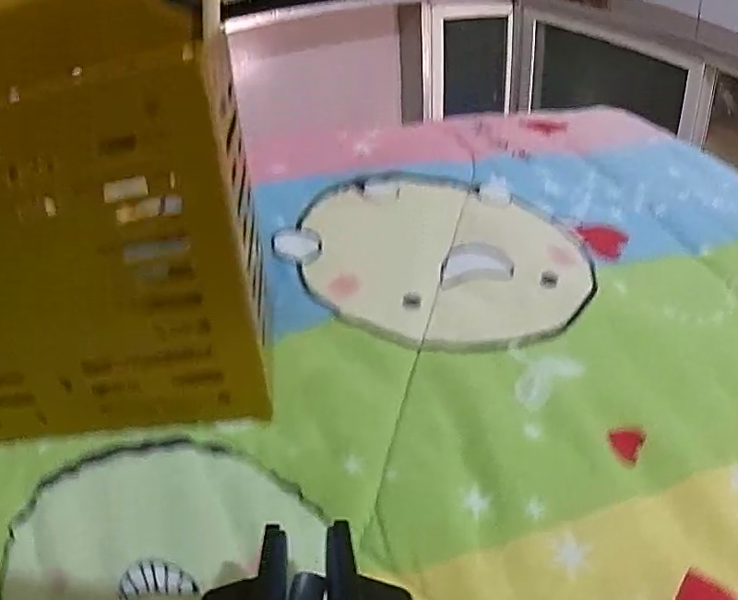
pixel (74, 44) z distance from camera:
7 inches
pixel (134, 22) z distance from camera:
7 inches
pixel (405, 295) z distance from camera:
10 inches
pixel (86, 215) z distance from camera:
6 inches
